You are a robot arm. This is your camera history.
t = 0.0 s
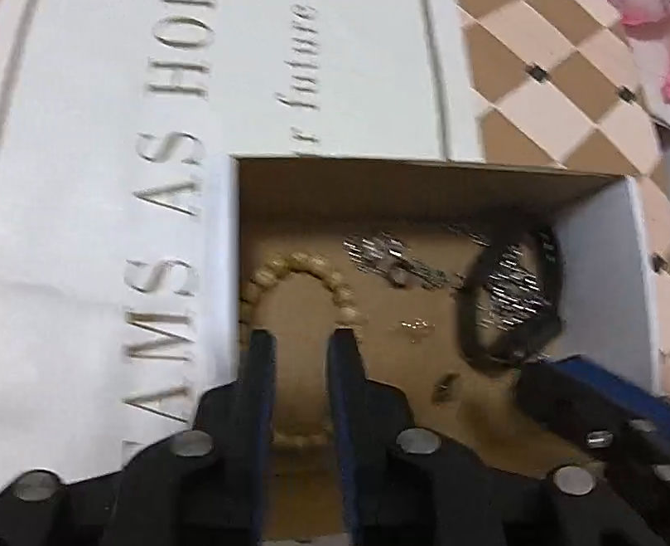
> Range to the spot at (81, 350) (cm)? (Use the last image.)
The depth of the spot at (81, 350) is 19.6 cm.
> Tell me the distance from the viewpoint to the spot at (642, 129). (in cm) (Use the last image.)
The depth of the spot at (642, 129) is 30.8 cm.
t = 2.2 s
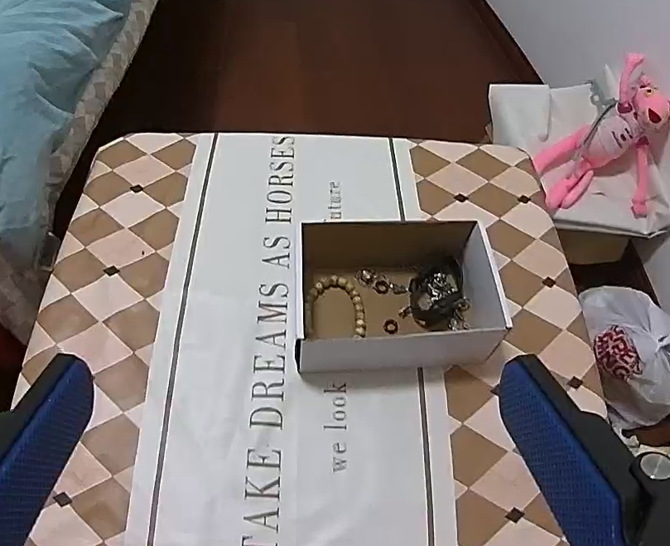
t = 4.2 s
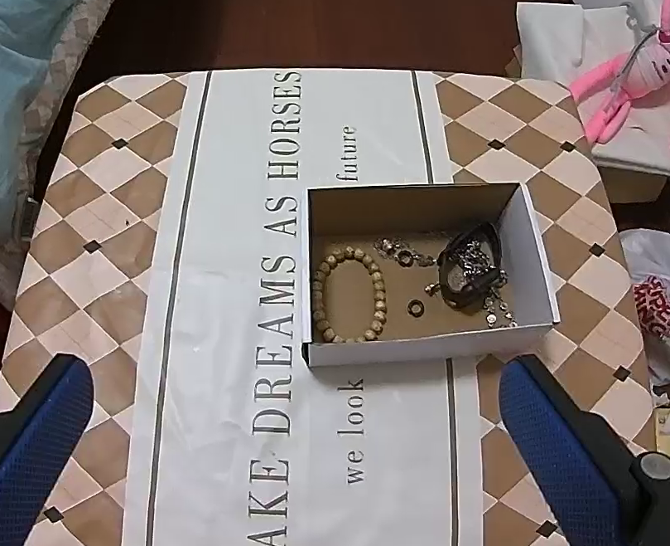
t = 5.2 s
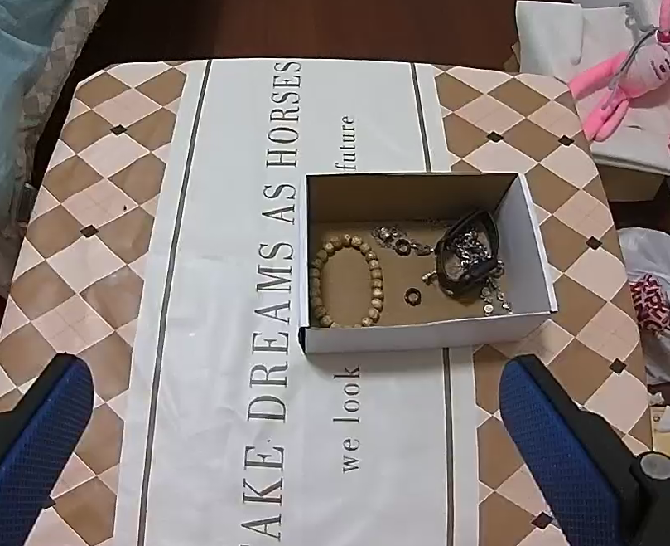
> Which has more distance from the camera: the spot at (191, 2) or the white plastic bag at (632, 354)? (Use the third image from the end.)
Of the pair the white plastic bag at (632, 354) and the spot at (191, 2), the one farther out is the spot at (191, 2).
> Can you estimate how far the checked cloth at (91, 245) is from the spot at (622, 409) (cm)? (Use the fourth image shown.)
The segment joining the spot at (622, 409) and the checked cloth at (91, 245) has a length of 49.1 cm.
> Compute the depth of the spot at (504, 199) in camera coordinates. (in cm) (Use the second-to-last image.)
Relative to the camera, the spot at (504, 199) sits at a depth of 40.5 cm.
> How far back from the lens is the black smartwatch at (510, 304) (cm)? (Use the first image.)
The distance between the lens and the black smartwatch at (510, 304) is 24.7 cm.
